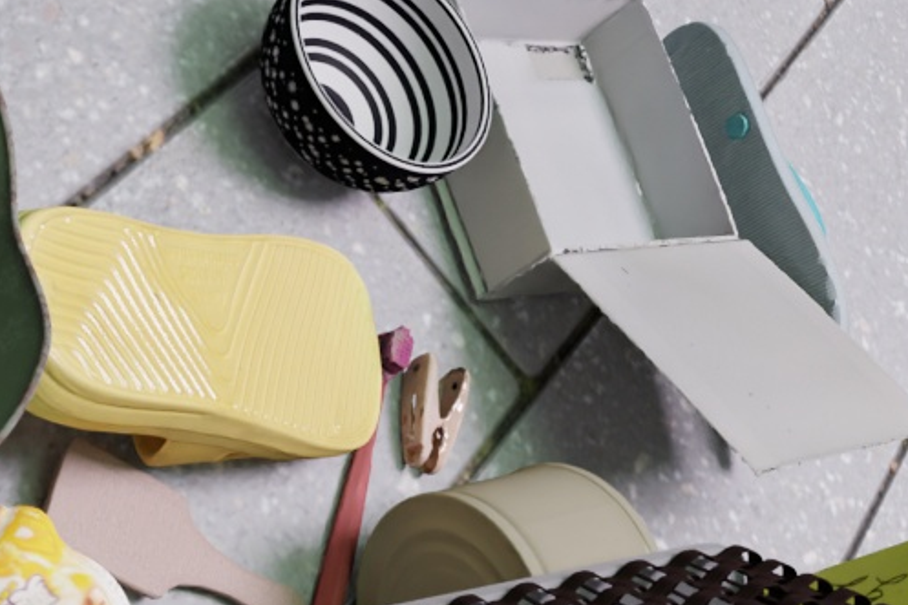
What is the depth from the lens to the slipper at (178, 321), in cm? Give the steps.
Opposite edges: (29, 398), (381, 398)
True size parallel to the image plane ≈ 14.7 cm
Apparent size = 381 - 29 = 352 px
Focal length ≈ 1680 px
Distance from the camera = focal length * true size / apparent size = 1680 * 14.7 / 352 = 70.2 cm
